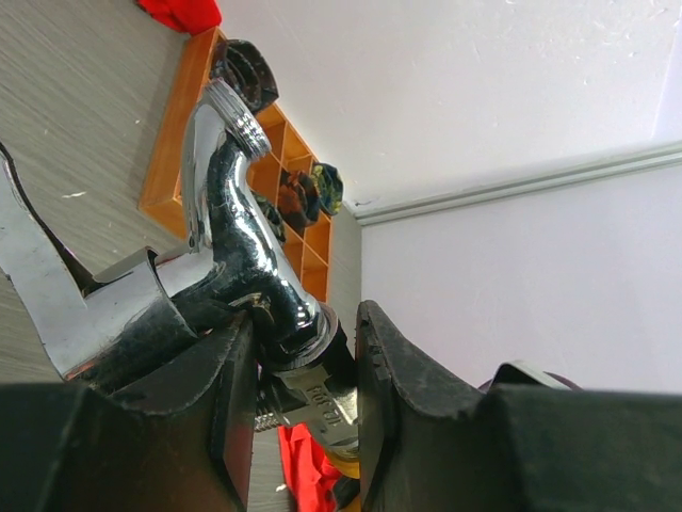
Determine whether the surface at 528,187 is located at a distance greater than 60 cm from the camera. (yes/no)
yes

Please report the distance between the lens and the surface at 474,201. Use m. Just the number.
0.994

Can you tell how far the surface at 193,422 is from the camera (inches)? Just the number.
2.6

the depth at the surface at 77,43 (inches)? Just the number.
16.2

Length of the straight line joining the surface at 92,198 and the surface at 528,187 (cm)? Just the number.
82.2

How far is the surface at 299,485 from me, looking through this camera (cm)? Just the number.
62.0

